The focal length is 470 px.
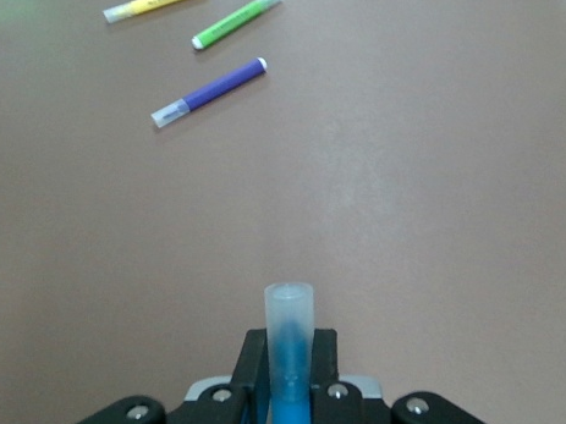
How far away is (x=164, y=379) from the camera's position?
1.113 ft

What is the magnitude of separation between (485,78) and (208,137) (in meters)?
0.288

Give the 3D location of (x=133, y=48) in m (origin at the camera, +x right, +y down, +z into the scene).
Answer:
(-0.174, -0.192, 0.558)

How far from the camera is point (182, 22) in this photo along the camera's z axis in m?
0.577

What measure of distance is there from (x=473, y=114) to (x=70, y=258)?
1.258 feet

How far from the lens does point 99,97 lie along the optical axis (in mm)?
516

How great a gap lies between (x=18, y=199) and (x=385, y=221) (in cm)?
33.0

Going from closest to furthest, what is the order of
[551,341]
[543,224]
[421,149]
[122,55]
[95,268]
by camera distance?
[551,341], [543,224], [95,268], [421,149], [122,55]

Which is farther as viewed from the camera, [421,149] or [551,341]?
[421,149]

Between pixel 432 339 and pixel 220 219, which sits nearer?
pixel 432 339

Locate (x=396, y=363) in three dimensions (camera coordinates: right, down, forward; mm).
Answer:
(78, 104, 323)

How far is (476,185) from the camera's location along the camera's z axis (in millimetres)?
395

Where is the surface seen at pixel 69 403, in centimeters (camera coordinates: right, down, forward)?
(-14.4, 13.0, 33.9)

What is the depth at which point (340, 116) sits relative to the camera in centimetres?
45.8

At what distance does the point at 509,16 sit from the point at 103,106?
1.528ft

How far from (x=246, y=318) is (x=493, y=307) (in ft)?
0.592

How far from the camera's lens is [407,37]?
1.694 feet

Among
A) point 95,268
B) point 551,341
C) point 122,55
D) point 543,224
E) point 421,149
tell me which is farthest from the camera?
point 122,55

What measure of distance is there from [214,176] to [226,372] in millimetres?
175

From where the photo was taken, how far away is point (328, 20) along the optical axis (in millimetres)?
550

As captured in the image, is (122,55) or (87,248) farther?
(122,55)

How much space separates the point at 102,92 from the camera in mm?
519

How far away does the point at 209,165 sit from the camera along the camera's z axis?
443mm
